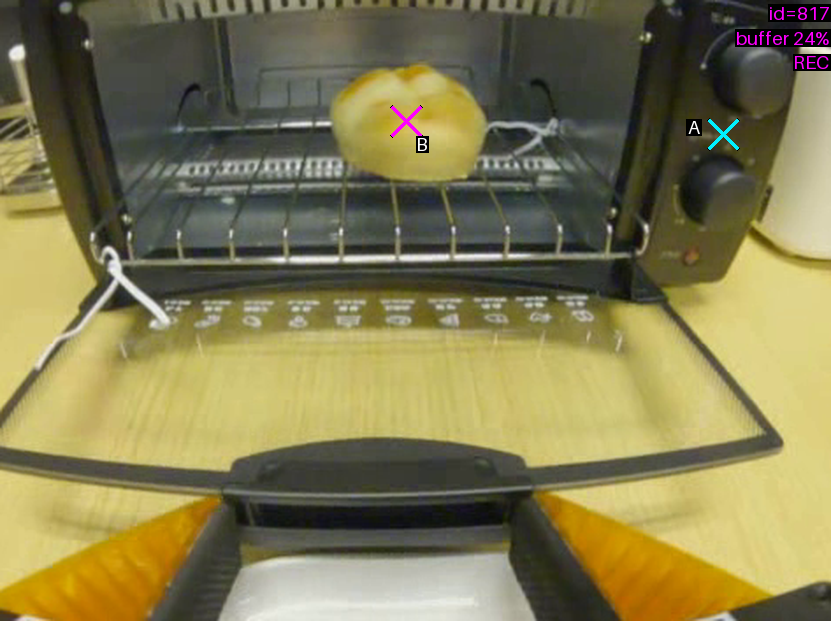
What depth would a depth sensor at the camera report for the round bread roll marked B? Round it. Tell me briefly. Roughly 8 inches.
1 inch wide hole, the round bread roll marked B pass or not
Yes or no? No
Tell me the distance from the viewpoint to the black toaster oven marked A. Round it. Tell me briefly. About 8 inches.
